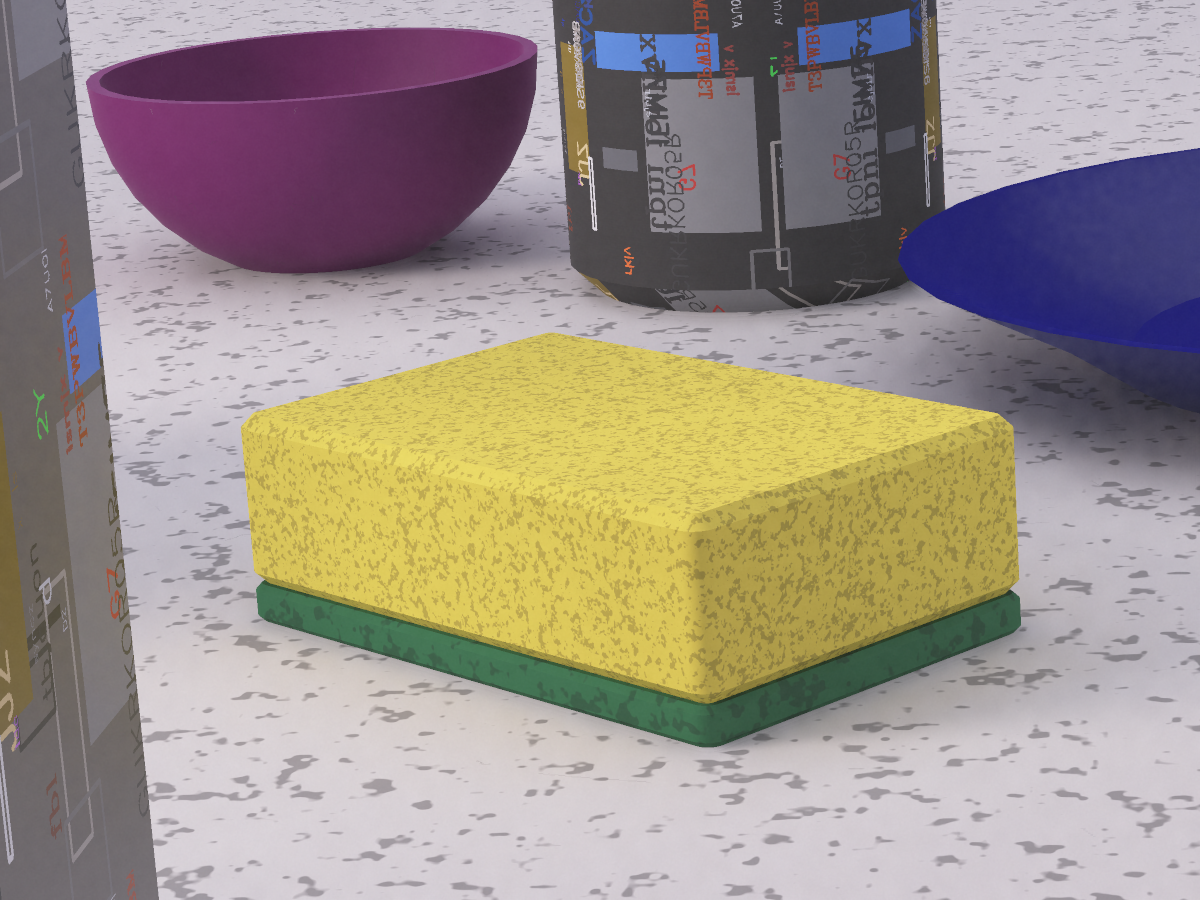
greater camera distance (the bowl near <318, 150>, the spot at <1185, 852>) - the bowl near <318, 150>
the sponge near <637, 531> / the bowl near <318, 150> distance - 0.304 m
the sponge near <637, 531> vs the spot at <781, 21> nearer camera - the sponge near <637, 531>
